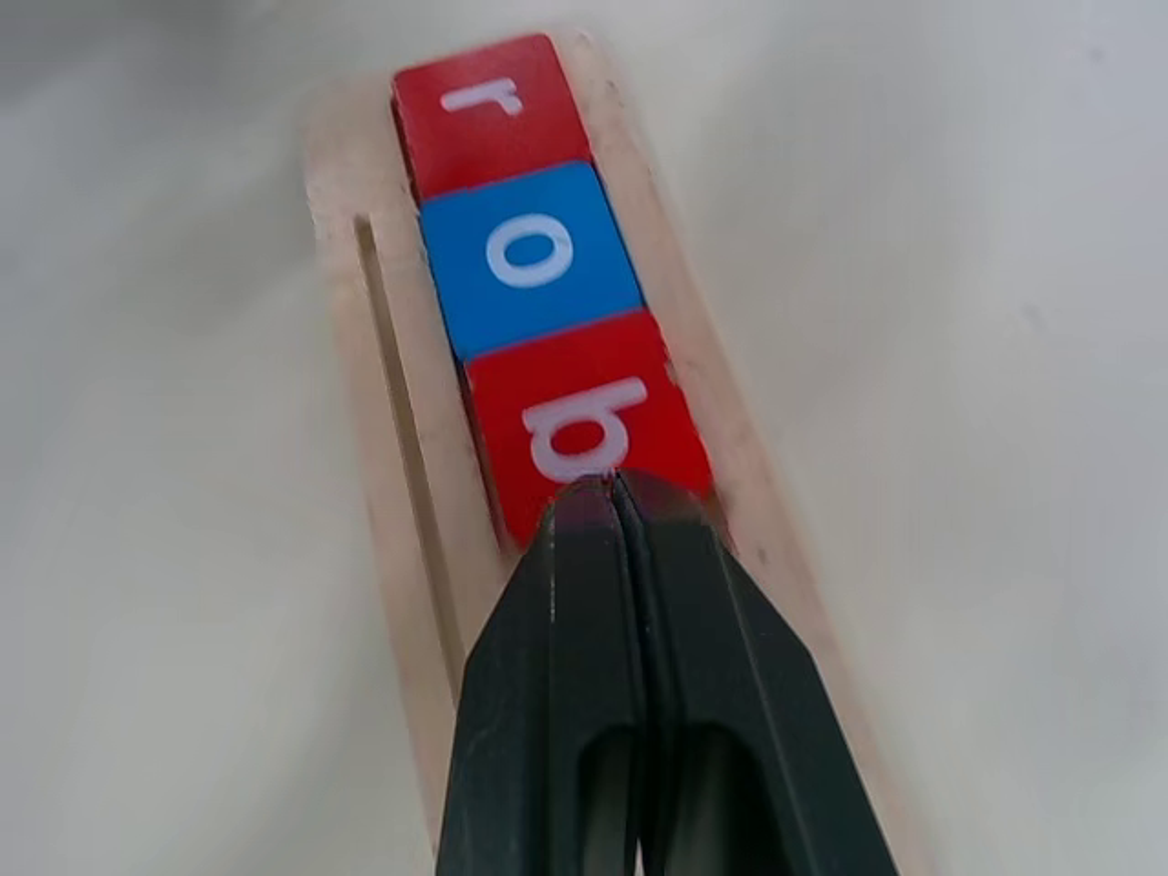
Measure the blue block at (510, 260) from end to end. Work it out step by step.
Real size ≈ 3.1 cm
Endpoints: (436, 283), (616, 229)
Apparent size = √((616 - 436)² + (283 - 229)²) = 188 px
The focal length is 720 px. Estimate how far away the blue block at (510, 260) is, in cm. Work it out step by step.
Depth = focal length · real size / apparent size = 720 · 3.1 / 188 = 11.9 cm
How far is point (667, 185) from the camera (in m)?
0.136
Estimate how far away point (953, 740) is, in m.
0.103
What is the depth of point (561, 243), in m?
0.119
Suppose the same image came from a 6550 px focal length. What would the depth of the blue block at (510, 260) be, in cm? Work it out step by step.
Depth = focal length · real size / apparent size = 6550 · 3.1 / 188 = 108.0 cm
